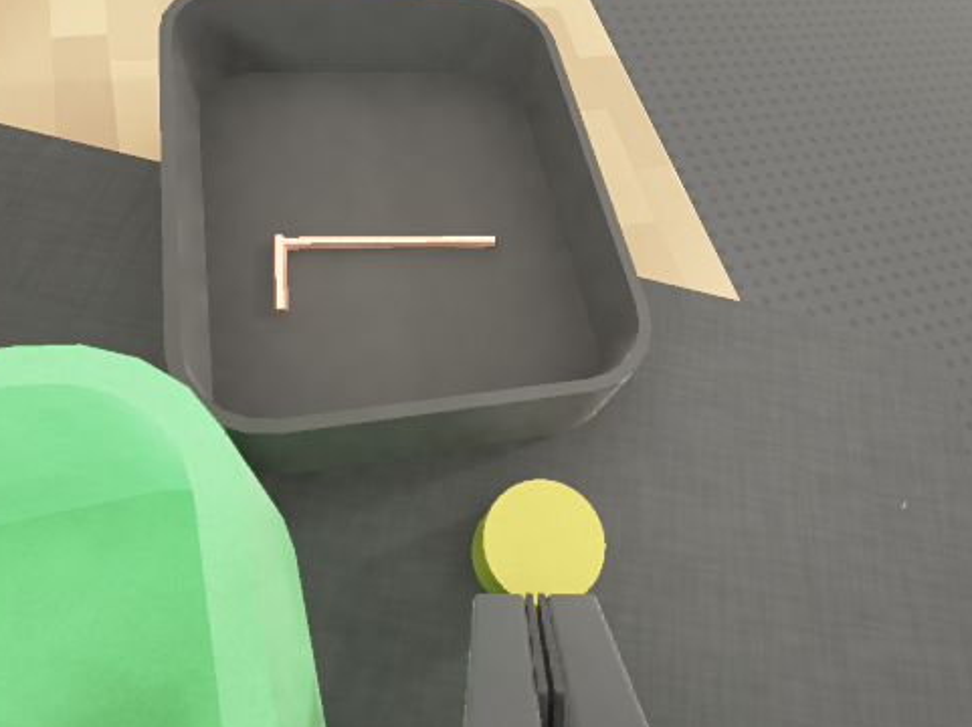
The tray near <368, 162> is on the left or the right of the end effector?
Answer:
left
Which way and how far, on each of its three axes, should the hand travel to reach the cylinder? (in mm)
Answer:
right by 2 millimeters; up by 15 millimeters; forward by 18 millimeters
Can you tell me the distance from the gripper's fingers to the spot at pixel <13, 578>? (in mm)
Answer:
132 millimeters
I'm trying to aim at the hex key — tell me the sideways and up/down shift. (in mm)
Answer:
left by 56 millimeters; up by 102 millimeters
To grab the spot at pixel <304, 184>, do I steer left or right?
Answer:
left
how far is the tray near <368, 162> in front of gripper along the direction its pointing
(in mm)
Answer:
92 millimeters
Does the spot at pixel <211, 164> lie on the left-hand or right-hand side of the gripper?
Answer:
left
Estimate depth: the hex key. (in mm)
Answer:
204 millimeters
